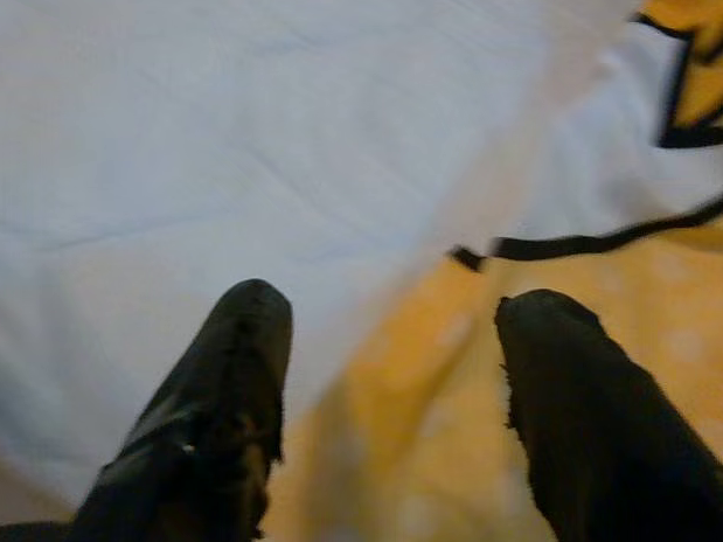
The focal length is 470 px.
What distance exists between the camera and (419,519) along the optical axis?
0.12 metres

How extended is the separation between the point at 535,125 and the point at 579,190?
0.03 metres

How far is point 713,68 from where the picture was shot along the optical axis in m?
0.19

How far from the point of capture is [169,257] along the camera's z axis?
0.548 ft

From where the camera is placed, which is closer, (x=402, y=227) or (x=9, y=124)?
(x=402, y=227)

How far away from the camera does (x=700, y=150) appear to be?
0.17 metres

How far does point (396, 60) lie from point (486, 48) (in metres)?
0.04

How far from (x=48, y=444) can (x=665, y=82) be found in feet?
0.87

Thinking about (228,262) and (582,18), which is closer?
(228,262)

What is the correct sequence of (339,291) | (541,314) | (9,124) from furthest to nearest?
(9,124) > (339,291) > (541,314)

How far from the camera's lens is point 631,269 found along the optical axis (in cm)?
15.3

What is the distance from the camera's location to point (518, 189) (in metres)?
0.17

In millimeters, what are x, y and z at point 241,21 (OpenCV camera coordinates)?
(-57, -118, 222)

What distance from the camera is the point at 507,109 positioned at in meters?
0.19

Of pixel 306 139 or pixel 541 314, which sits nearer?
pixel 541 314

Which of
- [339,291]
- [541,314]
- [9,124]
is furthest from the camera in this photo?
[9,124]

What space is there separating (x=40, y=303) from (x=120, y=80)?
0.10 meters

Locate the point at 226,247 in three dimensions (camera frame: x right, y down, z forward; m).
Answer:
(-0.048, -0.008, 0.167)

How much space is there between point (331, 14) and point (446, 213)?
12.3cm

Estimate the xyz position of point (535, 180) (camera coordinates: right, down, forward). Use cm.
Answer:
(6.2, -3.2, 16.8)

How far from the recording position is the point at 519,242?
0.16 m

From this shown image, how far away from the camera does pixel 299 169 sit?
180 millimetres

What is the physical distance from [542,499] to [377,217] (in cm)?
10.8
